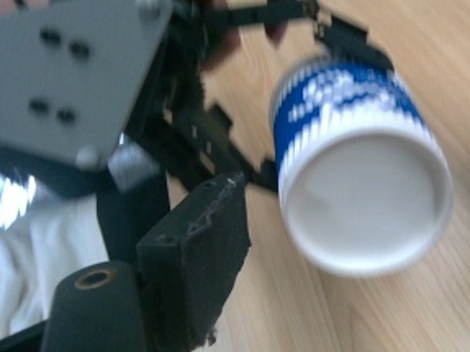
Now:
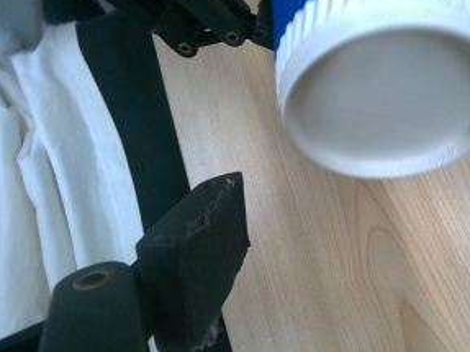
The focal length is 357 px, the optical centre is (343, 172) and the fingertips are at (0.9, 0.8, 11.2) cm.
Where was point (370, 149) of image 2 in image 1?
[355, 246]
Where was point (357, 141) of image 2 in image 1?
[344, 237]
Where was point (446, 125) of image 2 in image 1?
[413, 225]
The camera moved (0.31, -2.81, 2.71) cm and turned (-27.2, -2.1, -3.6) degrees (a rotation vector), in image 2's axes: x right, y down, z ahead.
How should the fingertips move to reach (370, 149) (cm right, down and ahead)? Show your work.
Match in image 1: (355, 246)
Lens distortion: small
Corrected for the turn = (355, 246) rotated by (27.2, 2.1, 3.6) degrees = (369, 74)
Parallax in y = 74 - 149 = -75 px
Pixels from centre = 74 - 172 = -98 px
Depth = (focal length * move down - pixels from centre * move ahead) / parallax = (357 * (-2.81) - (-98) * 2.71) / (-75) = (-1003.17 - (-265.58)) / (-75) = -737.59 / (-75) = 9.8 cm
Right of the camera = (x - centre x) * depth / focal length = (370 - 343) * 9.8 / 357 = 0.7 cm
Down from the camera = (y - centre y) * depth / focal length = (149 - 172) * 9.8 / 357 = -0.6 cm
Offset = (right, down, depth) - fingertips = (0.7, -0.6, 9.8) - (0.9, 0.8, 11.2) = (-0.2, -1.4, -1.4) cm
Between the fingers? no
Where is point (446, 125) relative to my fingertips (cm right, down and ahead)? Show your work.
Match in image 1: (413, 225)
Lens distortion: small
Corrected for the turn = (413, 225) rotated by (27.2, 2.1, 3.6) degrees = (432, 56)
Parallax in y = 56 - 125 = -69 px
Pixels from centre = 56 - 172 = -116 px
Depth = (focal length * move down - pixels from centre * move ahead) / parallax = (357 * (-2.81) - (-116) * 2.71) / (-69) = (-1003.17 - (-314.36)) / (-69) = -688.81 / (-69) = 10.0 cm
Right of the camera = (x - centre x) * depth / focal length = (446 - 343) * 10.0 / 357 = 2.9 cm
Down from the camera = (y - centre y) * depth / focal length = (125 - 172) * 10.0 / 357 = -1.3 cm
Offset = (right, down, depth) - fingertips = (2.9, -1.3, 10.0) - (0.9, 0.8, 11.2) = (2.0, -2.1, -1.2) cm
Between the fingers? no
